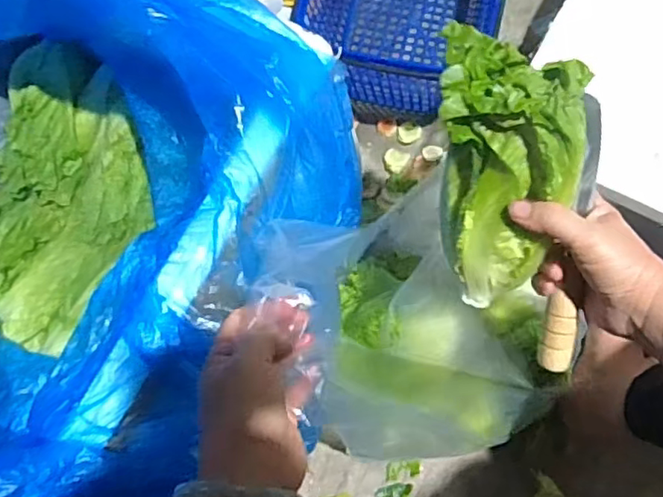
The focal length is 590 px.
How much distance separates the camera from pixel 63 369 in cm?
50.2

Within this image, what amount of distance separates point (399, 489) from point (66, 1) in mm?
618

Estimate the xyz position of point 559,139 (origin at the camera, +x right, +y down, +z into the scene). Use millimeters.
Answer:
(150, -71, 359)

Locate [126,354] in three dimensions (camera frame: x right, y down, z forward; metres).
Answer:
(-0.139, 0.073, 0.458)

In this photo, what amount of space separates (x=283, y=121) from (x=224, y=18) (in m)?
0.093

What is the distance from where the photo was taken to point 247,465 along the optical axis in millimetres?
342

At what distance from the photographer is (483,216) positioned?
0.404 metres

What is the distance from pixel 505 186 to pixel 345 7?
553 millimetres

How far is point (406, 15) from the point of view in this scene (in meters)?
0.831

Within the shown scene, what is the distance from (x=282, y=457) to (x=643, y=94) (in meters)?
0.575

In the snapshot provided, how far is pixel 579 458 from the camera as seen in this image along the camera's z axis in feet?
2.183

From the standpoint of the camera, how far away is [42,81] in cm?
75.7

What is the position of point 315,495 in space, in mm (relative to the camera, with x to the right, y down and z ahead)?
(-10, 277, 705)

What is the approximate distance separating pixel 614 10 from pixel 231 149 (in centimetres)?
51.2

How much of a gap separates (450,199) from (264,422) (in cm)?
20.2

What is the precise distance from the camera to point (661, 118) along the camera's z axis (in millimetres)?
631

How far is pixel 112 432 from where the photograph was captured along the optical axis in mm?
454

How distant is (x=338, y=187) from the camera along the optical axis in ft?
1.755
